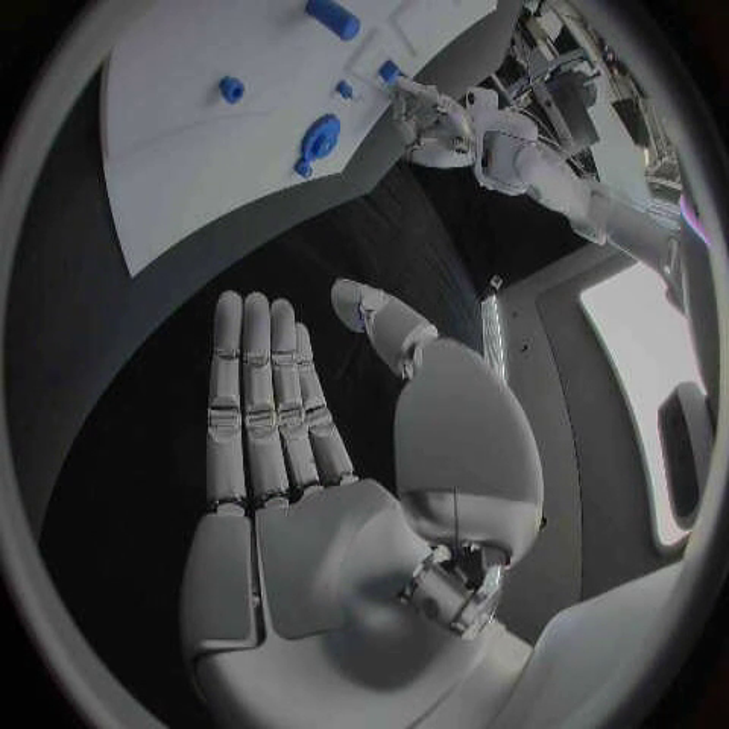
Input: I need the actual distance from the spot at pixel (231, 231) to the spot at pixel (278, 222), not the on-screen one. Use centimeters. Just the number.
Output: 13
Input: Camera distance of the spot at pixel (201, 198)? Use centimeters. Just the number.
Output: 13
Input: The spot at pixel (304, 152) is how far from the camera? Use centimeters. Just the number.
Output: 20
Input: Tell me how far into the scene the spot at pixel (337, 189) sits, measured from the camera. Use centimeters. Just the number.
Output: 44
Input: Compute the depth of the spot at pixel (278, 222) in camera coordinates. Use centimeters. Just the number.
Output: 34
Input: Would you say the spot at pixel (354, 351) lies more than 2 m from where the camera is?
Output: nope
